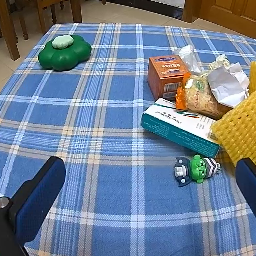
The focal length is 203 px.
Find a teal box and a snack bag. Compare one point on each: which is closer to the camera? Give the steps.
Teal box: pixel (180, 128), depth ≈ 20.7 cm
Snack bag: pixel (200, 98), depth ≈ 22.8 cm
Compare the depths: 20.7 < 22.8
Closer: teal box
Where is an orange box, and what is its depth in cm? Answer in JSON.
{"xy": [167, 75], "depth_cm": 24.8}
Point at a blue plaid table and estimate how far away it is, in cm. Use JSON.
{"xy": [101, 113], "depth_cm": 25.5}
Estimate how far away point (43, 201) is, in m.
0.076
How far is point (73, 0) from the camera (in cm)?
142.3
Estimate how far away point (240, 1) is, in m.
1.683
